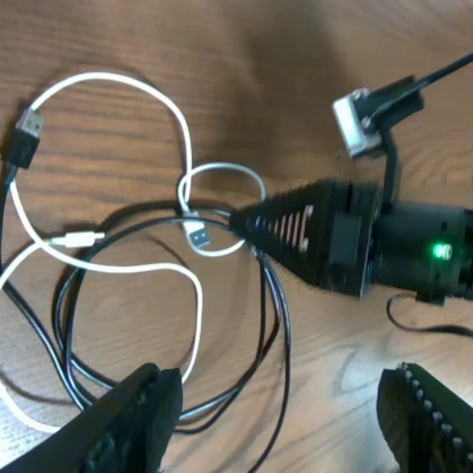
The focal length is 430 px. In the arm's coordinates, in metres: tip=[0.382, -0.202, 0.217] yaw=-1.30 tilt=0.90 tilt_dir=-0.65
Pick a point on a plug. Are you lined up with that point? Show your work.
Plug: at (22, 137)
Spot straight below the gripper: (12, 301)
Error right in the picture ≈ 0.000 m
Error up in the picture ≈ 0.096 m
Picture right, in the arm's axes = (cos(yaw), sin(yaw)) = (cos(-1.30), sin(-1.30)) = (0.267, -0.964)
Picture up, in the arm's axes = (-sin(yaw), cos(yaw)) = (0.964, 0.267)
Move = error right × picture right + error up × picture up = 0.000 × (0.267, -0.964) + 0.096 × (0.964, 0.267) = (0.093, 0.026) m
Goal = tip + move = (0.382, -0.202) + (0.093, 0.026) = (0.475, -0.176) m
Length of the move = √(0.093² + 0.026²) = 0.097 m
Lined up (within 0.02 m)? 0.097 ≥ 0.02, so no
